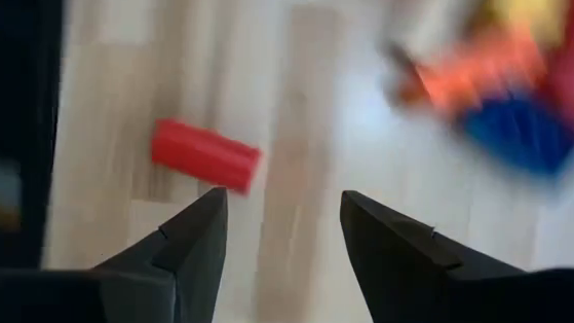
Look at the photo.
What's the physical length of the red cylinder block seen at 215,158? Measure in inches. 2.5 in.
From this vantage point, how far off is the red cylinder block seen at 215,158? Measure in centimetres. 19.7 cm.
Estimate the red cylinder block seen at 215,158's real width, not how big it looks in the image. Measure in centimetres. 3.0 cm.
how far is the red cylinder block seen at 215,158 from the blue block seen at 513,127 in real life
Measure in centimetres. 17.4 cm.
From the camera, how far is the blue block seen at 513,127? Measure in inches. 7.5 in.
